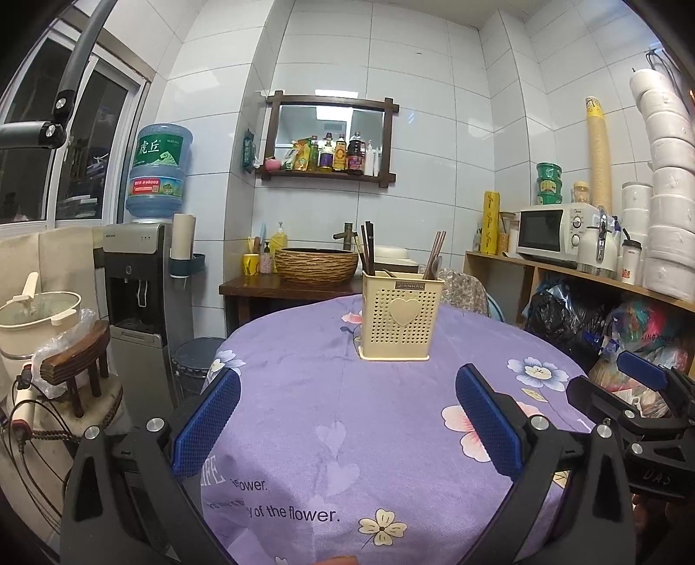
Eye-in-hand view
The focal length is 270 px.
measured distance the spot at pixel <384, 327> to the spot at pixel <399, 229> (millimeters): 1123
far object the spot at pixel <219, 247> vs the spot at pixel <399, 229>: spot at pixel <399, 229>
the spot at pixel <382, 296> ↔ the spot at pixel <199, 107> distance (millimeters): 1228
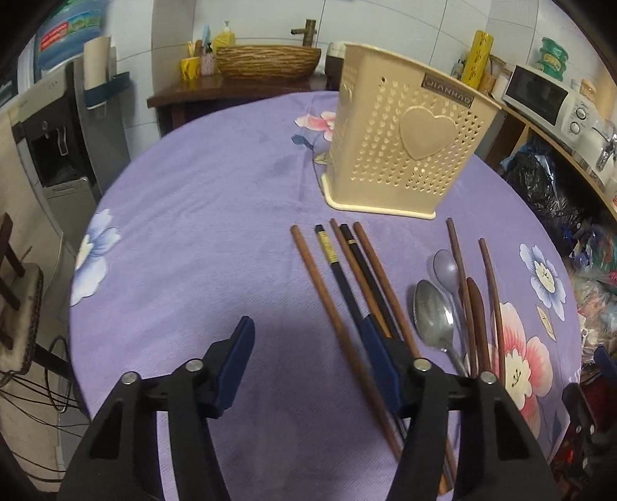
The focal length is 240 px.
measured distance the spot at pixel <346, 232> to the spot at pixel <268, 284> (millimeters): 82
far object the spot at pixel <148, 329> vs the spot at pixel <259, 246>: spot at pixel <259, 246>
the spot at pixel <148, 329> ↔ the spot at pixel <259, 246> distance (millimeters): 105
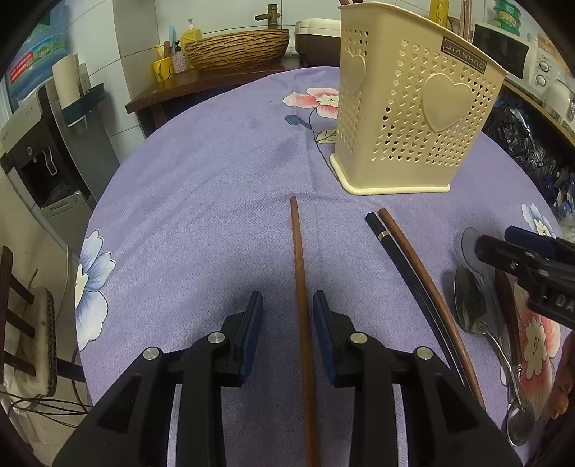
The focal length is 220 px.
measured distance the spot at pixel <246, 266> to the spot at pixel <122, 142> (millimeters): 902
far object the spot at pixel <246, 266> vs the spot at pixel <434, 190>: spot at pixel <434, 190>
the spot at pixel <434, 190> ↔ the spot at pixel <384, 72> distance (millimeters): 138
